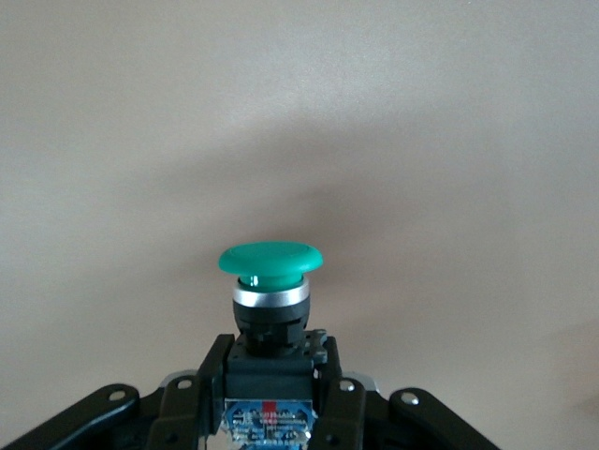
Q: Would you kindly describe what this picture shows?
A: A black robotic gripper holds a green mushroom-style push button with a silver ring and a black base, in front of a plain, pale greyish surface with soft shadows.
Q: I need the depth offset of the spot at pixel <474, 176> relative to the button located at <270, 259>, please. I need it in m. Leave out the unit.
A: 0.161
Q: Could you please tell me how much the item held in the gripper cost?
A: Sorry, the photo can't show its price.
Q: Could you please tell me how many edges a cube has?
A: Twelve edges.
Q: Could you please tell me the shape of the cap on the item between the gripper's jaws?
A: Round, like a mushroom cap.
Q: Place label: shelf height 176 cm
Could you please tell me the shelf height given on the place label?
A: 176 cm
